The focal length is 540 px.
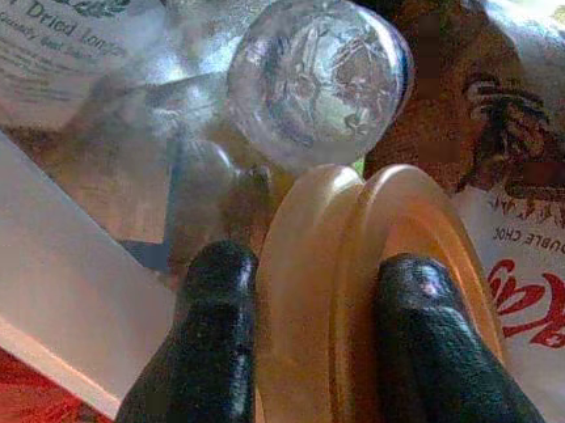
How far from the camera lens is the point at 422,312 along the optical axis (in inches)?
2.88

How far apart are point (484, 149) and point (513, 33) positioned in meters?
0.074

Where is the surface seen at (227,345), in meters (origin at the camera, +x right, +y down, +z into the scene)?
(-0.007, 0.017, 0.067)

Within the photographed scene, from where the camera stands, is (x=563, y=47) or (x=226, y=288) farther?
(x=563, y=47)

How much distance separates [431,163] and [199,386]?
9.79 inches

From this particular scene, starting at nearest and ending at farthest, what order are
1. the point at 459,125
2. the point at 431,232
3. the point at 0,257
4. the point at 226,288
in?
1. the point at 226,288
2. the point at 0,257
3. the point at 431,232
4. the point at 459,125

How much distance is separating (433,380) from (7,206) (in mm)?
87

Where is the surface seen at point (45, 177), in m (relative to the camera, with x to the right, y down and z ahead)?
(-0.050, -0.007, 0.113)

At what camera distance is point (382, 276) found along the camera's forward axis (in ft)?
0.291

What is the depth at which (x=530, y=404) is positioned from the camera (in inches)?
2.47

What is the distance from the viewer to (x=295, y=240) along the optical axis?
92 mm

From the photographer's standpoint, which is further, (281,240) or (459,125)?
(459,125)

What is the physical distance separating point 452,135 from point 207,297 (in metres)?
0.240

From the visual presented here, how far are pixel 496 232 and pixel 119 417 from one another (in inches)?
10.54

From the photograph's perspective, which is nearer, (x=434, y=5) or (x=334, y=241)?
(x=334, y=241)

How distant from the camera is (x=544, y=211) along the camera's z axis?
29.7 centimetres

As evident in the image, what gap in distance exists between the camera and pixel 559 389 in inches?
13.56

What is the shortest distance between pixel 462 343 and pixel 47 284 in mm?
83

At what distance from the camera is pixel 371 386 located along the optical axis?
0.077m

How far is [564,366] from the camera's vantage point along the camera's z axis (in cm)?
33.8

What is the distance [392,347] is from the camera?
7.3 centimetres

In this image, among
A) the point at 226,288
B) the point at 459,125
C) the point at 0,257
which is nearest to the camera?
the point at 226,288

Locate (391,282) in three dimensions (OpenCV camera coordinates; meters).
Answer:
(0.017, 0.011, 0.084)
